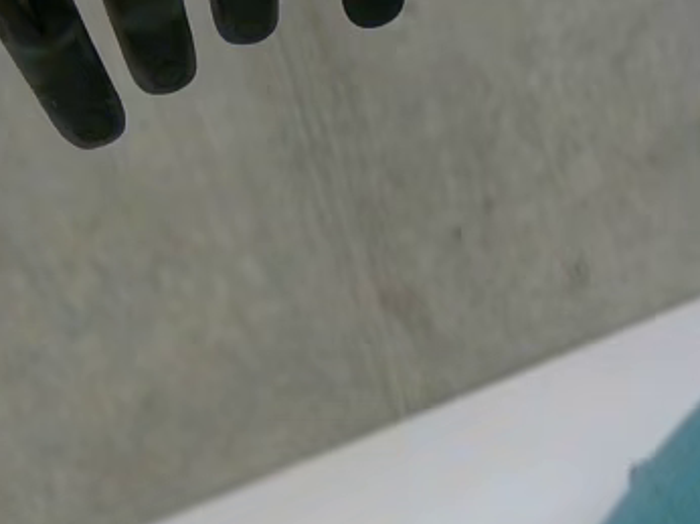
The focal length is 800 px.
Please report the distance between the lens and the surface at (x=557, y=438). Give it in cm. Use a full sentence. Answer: As far as I can tell, the surface at (x=557, y=438) is 63.5 centimetres from the camera.
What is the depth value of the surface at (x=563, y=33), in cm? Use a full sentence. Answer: The range from the camera to the surface at (x=563, y=33) is 74.6 centimetres.
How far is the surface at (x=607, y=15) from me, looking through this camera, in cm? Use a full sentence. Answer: In this image, the depth of the surface at (x=607, y=15) is roughly 75.7 centimetres.
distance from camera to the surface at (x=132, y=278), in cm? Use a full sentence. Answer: From where the picture was taken, the surface at (x=132, y=278) is about 65.6 centimetres away.
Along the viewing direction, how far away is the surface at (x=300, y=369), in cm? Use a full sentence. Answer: In this image, the depth of the surface at (x=300, y=369) is roughly 70.2 centimetres.
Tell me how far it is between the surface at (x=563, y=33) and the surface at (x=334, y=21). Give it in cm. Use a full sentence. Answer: The Euclidean distance from the surface at (x=563, y=33) to the surface at (x=334, y=21) measures 22.1 centimetres.
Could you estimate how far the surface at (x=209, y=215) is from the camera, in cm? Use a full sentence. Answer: From where the picture was taken, the surface at (x=209, y=215) is about 66.9 centimetres away.
